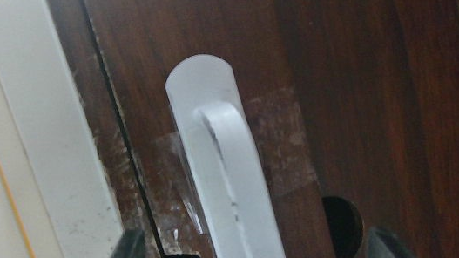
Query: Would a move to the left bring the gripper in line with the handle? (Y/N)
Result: Y
